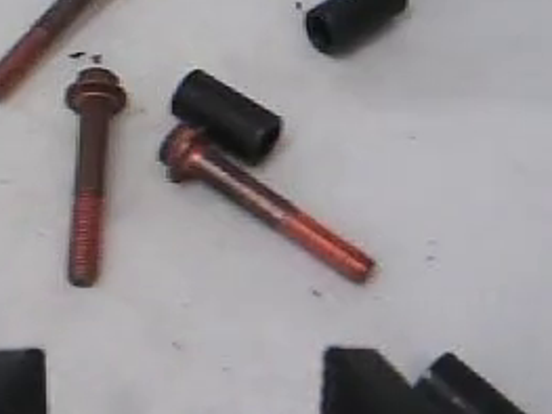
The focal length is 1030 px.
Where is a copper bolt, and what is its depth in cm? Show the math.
Location: (187, 154)
Opposite edges: (167, 140), (357, 282)
Size in the image = sqrt((357 - 167)**2 + (282 - 140)**2) = 237 px
Physical size ~ 7.0 cm
Distance from the camera = focal length * physical size / size in the image = 1030 * 7.0 / 237 = 30.4 cm
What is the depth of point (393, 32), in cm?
36.2
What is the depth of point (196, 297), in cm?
29.7
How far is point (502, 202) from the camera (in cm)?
31.7
